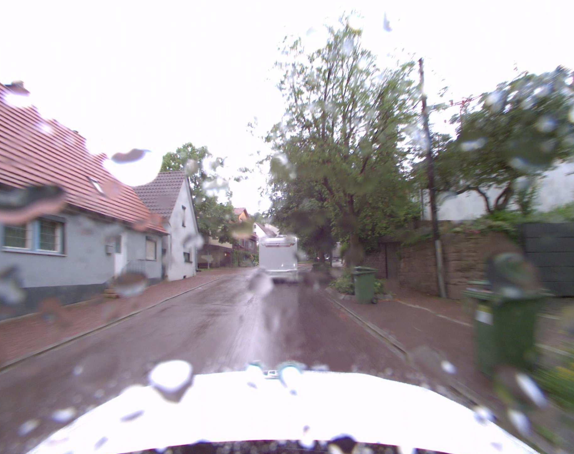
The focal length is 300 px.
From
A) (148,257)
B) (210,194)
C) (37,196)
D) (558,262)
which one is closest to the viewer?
(37,196)

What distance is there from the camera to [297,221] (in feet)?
78.0

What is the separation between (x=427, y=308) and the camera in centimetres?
835

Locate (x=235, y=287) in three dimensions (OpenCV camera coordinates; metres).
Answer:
(-2.58, 2.96, 14.47)

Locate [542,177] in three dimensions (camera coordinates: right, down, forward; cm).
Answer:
(897, -167, 1139)

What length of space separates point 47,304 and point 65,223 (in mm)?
2551

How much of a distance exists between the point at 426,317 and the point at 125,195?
14745 mm

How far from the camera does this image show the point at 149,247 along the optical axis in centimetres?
1501

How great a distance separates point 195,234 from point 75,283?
13.5 metres

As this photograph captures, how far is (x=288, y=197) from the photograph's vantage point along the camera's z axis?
68.8ft

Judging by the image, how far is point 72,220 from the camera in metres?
9.46

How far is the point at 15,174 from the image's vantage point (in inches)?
307

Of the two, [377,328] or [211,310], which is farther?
[211,310]

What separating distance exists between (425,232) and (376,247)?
9443 millimetres

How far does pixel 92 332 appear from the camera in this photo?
605 centimetres

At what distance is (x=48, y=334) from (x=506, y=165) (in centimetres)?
1252

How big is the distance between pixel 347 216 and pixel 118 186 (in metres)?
11.4

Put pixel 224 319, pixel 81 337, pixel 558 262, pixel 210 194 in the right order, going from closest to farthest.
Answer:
pixel 81 337 → pixel 224 319 → pixel 558 262 → pixel 210 194

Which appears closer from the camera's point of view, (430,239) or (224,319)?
(224,319)

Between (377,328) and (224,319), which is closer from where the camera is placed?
(377,328)

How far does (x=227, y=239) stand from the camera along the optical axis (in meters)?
37.3

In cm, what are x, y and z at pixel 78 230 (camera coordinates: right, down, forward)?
(-692, 11, 971)

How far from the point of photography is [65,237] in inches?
356
